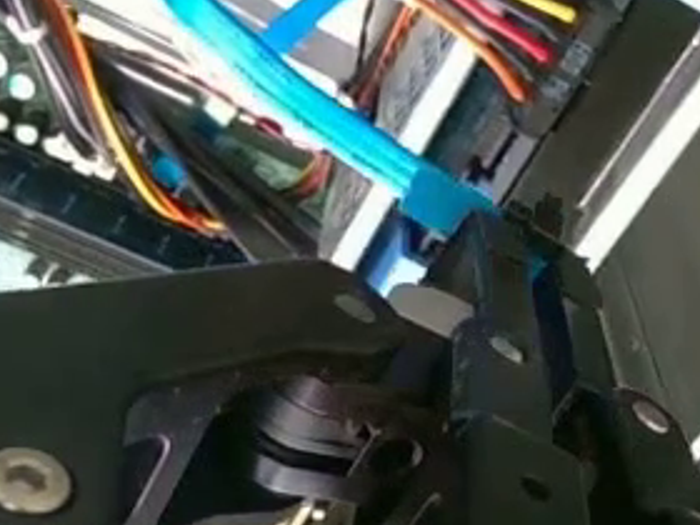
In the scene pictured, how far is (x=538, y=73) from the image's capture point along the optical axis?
0.530ft

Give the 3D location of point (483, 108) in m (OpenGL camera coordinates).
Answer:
(0.024, 0.028, -0.181)

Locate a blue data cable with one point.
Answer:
(278, 58)

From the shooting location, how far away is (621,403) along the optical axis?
0.12 meters

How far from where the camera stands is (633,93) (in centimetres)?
17.0

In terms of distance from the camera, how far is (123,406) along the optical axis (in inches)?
3.29

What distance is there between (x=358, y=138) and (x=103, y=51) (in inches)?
5.19

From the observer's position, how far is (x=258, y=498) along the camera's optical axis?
0.347ft

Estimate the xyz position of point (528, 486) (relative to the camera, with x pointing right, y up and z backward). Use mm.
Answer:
(17, -21, -89)

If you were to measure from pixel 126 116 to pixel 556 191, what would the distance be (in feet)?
0.45

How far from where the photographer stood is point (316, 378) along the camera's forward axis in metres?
0.10

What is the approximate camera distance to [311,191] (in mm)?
276

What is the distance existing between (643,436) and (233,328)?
2.09 inches

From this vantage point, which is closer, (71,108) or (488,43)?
(488,43)

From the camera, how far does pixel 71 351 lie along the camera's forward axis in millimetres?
87

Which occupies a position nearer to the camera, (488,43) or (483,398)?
(483,398)

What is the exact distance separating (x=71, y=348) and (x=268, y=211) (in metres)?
0.19

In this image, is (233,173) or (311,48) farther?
(311,48)
